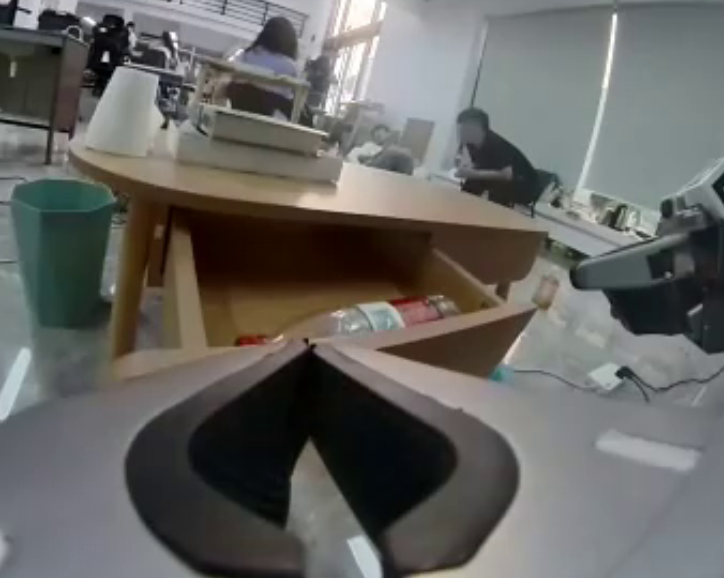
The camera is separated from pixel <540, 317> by 1.49 meters.
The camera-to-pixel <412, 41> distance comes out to 4.10 meters.
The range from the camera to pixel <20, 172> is 1.02 meters.
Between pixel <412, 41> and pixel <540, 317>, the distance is 4.72 meters.
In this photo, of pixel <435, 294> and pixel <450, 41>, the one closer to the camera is pixel <435, 294>.
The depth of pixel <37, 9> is 1.59 meters.
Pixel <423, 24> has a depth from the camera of 3.86 meters.
